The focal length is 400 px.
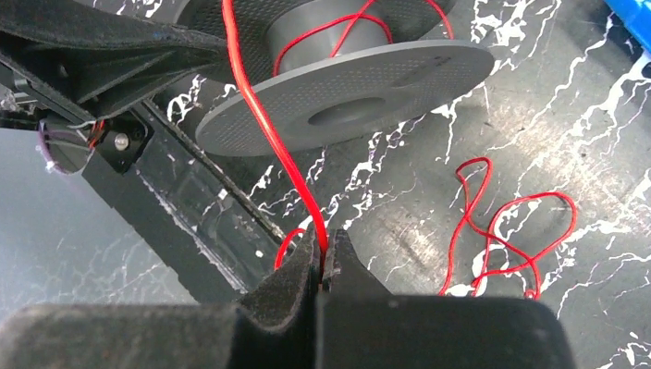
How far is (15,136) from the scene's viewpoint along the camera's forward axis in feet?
1.835

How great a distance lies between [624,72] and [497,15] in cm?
10.8

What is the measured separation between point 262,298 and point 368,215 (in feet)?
0.983

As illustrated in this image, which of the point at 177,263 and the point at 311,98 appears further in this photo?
the point at 177,263

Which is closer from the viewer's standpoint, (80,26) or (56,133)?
(80,26)

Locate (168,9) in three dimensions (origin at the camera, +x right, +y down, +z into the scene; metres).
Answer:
(-0.174, -0.195, 0.457)

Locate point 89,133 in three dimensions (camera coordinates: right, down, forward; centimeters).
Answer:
(-28.6, -6.2, 50.1)

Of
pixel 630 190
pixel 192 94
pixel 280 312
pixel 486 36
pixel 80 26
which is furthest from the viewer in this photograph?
pixel 192 94

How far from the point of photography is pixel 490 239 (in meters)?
0.335

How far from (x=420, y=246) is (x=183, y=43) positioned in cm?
25.9

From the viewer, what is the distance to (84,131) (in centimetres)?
50.5

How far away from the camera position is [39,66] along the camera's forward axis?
0.159 metres

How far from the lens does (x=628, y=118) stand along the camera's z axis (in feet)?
0.973

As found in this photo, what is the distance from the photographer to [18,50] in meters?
0.147

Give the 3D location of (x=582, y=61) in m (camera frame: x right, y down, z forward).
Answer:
(0.205, -0.098, 0.308)

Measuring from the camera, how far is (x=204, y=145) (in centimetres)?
24.9

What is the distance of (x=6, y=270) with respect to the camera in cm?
57.3

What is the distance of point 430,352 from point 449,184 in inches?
13.13

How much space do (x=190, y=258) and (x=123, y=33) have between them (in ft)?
1.078

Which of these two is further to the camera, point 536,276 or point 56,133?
point 56,133

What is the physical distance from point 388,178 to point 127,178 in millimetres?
314

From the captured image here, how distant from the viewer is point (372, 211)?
0.374 metres

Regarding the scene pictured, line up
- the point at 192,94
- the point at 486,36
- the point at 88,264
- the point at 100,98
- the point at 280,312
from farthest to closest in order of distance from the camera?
1. the point at 88,264
2. the point at 192,94
3. the point at 486,36
4. the point at 100,98
5. the point at 280,312
